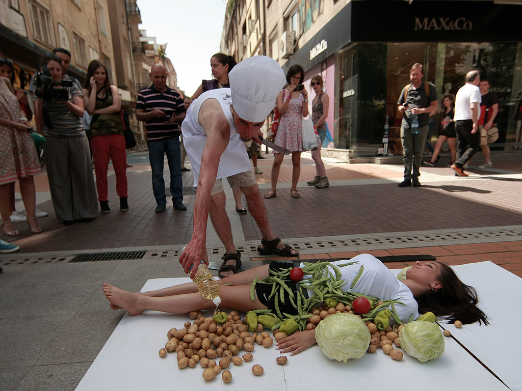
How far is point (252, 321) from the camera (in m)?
1.953
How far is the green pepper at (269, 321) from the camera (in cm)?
195.8
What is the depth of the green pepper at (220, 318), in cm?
194.1
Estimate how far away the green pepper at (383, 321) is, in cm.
188.1
